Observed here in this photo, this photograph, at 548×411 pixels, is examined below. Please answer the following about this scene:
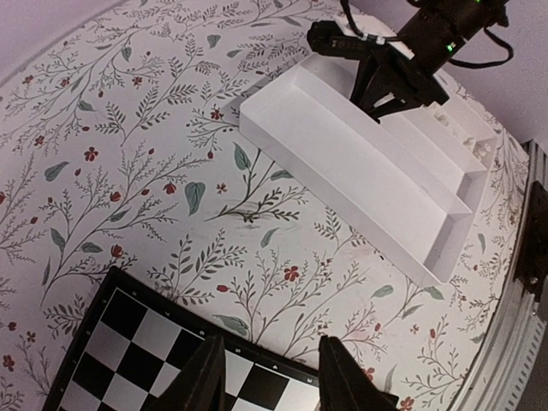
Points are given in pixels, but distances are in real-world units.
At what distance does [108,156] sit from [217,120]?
122 mm

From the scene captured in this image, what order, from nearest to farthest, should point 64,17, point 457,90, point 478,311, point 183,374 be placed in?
point 183,374
point 478,311
point 64,17
point 457,90

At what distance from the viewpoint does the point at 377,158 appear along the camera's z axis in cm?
31.4

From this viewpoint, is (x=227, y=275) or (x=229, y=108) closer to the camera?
(x=227, y=275)

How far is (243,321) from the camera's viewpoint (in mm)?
233

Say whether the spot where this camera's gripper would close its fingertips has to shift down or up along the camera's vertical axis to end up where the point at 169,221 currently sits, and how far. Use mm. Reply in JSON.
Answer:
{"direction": "up", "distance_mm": 34}

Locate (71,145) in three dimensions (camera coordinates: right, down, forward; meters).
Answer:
(-0.218, -0.061, 0.263)

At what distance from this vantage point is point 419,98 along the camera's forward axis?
0.252m

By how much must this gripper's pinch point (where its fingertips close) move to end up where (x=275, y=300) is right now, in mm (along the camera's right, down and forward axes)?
(3, 35, 150)

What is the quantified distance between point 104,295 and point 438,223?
346 mm

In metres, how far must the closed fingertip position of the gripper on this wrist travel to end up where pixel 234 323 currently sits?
0.151

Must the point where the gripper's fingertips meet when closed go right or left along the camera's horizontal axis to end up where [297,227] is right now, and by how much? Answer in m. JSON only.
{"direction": "right", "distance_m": 0.024}

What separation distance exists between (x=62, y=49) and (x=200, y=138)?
28.2 cm

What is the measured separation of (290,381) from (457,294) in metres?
0.209

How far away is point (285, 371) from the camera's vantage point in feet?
0.683

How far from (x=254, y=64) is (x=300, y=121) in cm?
10.1

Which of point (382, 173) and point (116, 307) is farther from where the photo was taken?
point (382, 173)

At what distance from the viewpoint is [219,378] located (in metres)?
0.087

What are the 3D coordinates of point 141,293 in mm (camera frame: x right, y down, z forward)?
(-105, 74, 212)

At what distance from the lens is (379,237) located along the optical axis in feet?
0.862

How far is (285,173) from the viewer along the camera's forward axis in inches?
11.42

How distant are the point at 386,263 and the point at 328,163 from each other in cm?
11.9

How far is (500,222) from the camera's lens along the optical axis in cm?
32.0

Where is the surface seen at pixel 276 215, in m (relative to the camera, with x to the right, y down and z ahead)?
(0.004, 0.013, 0.272)

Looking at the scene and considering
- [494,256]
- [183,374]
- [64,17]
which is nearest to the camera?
[183,374]

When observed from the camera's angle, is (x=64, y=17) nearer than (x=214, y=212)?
No

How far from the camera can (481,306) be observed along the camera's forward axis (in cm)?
27.1
